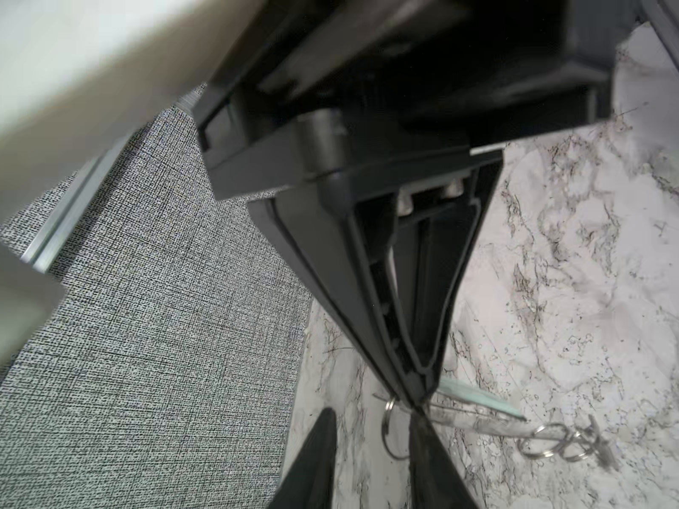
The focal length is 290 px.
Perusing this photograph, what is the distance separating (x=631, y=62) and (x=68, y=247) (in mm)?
884

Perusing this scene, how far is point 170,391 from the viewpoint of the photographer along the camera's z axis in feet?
1.79

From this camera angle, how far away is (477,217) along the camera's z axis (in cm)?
8.5

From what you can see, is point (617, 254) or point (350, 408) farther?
point (350, 408)

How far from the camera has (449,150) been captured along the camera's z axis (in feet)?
0.22

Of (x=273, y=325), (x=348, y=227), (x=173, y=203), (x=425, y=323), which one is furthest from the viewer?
(x=273, y=325)

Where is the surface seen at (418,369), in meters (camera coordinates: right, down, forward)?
(0.026, 0.035, 0.089)

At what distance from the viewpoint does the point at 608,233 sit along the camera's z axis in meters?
0.31

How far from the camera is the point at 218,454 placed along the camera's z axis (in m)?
0.56

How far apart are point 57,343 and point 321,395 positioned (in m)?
0.43

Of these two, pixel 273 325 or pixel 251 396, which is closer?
pixel 251 396

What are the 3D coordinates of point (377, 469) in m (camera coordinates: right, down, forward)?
(0.060, 0.307, 0.421)

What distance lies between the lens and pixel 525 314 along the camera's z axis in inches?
13.48

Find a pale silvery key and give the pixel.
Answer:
(469, 419)

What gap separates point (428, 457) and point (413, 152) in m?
0.07

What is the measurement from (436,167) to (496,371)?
0.37m

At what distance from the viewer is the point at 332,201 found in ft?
0.17

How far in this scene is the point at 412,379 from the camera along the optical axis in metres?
0.09
